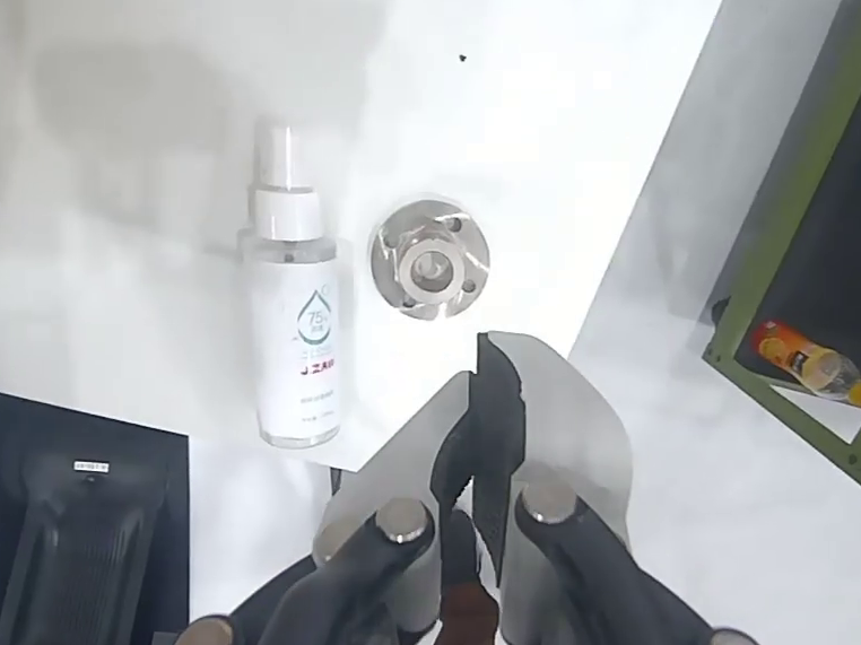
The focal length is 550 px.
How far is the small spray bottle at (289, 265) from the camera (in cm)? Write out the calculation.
Real size ≈ 14.3 cm
Edges: (274, 127), (309, 445)
Size in pixels = √((309 - 274)² + (445 - 127)²) = 320 px
Distance = focal length × real size / size in pixels = 550 × 14.3 / 320 = 24.6 cm
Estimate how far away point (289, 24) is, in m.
0.215
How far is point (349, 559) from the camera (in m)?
0.082
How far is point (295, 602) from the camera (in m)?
0.075
